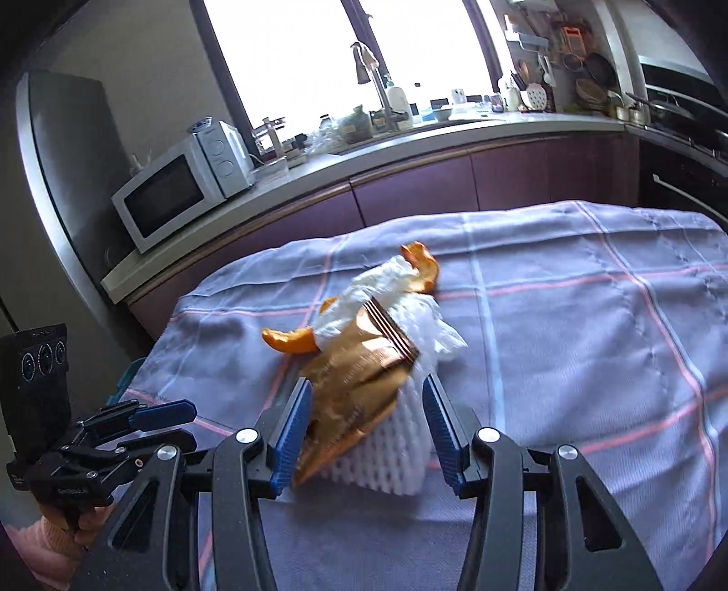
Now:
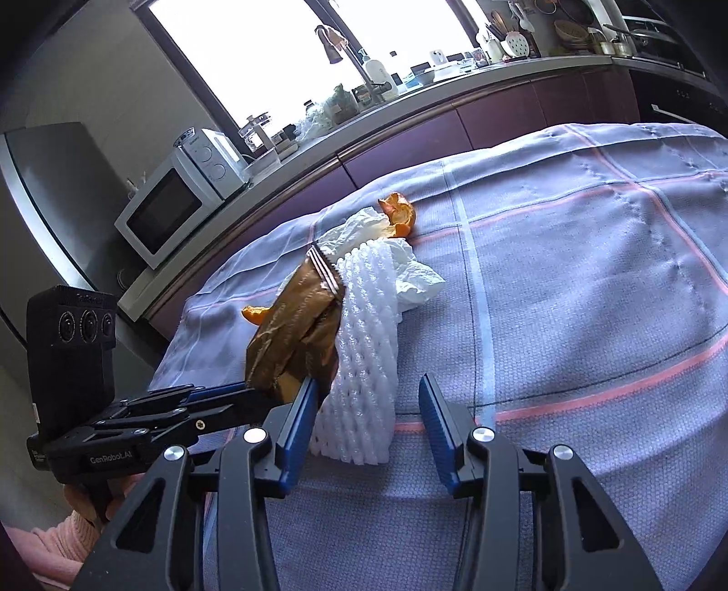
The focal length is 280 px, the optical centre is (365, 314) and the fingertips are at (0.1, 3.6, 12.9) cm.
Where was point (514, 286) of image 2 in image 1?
[522, 356]
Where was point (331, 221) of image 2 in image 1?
[348, 253]
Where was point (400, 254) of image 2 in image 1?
[429, 313]
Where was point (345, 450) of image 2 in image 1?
[377, 481]
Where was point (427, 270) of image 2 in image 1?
[451, 331]
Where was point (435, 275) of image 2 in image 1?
[459, 338]
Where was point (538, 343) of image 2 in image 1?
[539, 406]
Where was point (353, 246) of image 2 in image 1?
[391, 298]
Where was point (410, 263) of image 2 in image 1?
[438, 322]
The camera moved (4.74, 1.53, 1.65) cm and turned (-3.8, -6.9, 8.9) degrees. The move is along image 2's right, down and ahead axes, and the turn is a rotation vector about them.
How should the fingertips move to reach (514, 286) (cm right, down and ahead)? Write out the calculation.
Match in image 1: (522, 356)
Lens distortion: too large to triangulate
Depth by eye ≈ 14.0 cm
Right of the camera ≈ 8.3 cm
Down from the camera ≈ -1.6 cm
From the fingertips = (right, down, depth) - fingertips = (8.3, -1.6, 14.0) - (0.1, 3.6, 12.9) = (8.2, -5.2, 1.1) cm
Between the fingers? no
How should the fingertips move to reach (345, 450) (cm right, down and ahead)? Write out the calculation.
Match in image 1: (377, 481)
Lens distortion: too large to triangulate
Depth by eye ≈ 11.4 cm
Right of the camera ≈ -0.9 cm
Down from the camera ≈ 6.0 cm
From the fingertips = (right, down, depth) - fingertips = (-0.9, 6.0, 11.4) - (0.1, 3.6, 12.9) = (-1.0, 2.4, -1.5) cm
Between the fingers? no
